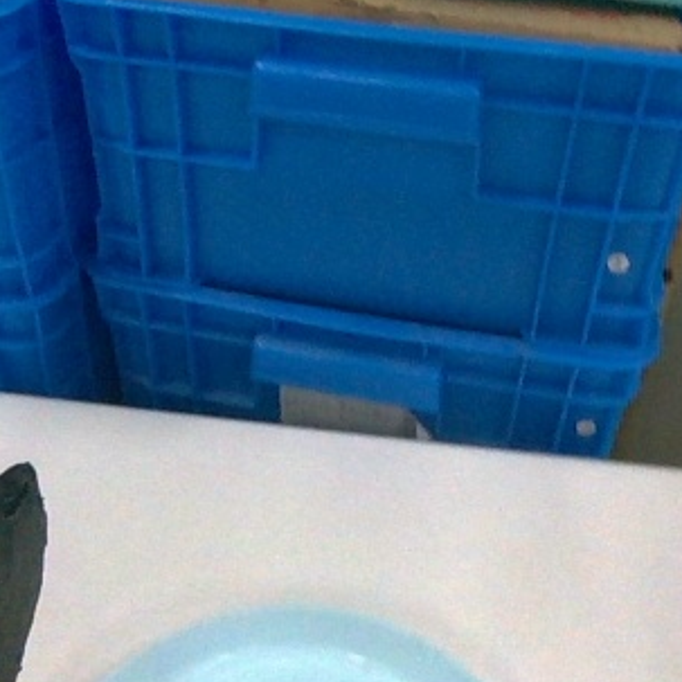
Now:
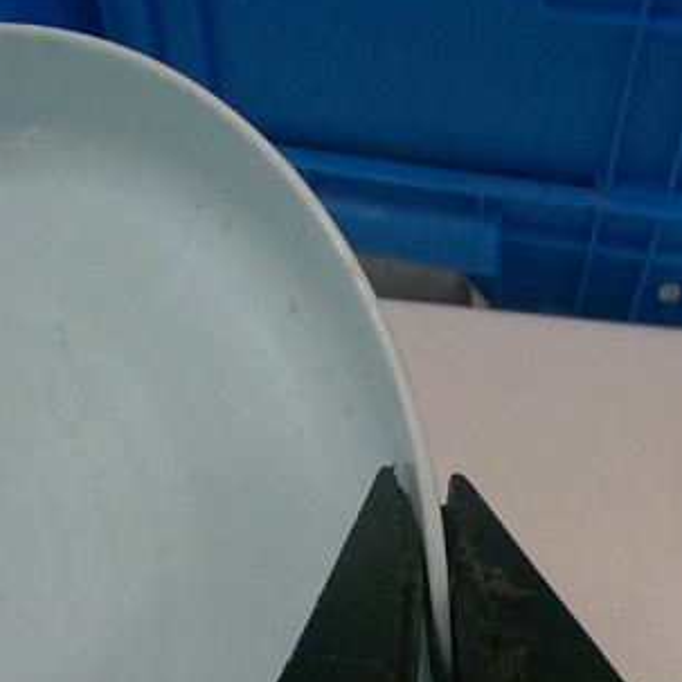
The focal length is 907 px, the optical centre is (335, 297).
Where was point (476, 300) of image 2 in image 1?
[419, 433]
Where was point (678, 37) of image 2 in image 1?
[586, 220]
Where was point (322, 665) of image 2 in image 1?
on the gripper
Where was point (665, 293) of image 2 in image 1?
[582, 428]
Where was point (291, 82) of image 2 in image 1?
[263, 243]
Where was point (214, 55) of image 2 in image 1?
[197, 219]
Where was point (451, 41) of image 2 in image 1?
[401, 217]
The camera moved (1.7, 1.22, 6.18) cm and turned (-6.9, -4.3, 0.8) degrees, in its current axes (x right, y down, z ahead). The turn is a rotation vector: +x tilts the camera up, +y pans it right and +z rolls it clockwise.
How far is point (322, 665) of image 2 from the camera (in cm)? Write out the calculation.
Match in image 1: it moves with the camera, so can't triangulate
Estimated depth: about 7.0 cm
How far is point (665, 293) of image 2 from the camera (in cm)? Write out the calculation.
Match in image 1: (582, 428)
Lens distortion: small
Corrected for the turn = (582, 428) rotated by (6.9, 4.3, -0.8) degrees = (655, 316)
Disparity in y = 316 - 293 = 23 px
Pixels from centre = 316 - 297 = 19 px
Depth = (focal length * move down - pixels from centre * move ahead) / disparity = (907 * 1.22 - 19 * 6.18) / 23 = (1106.54 - 117.42) / 23 = 989.12 / 23 = 43.0 cm
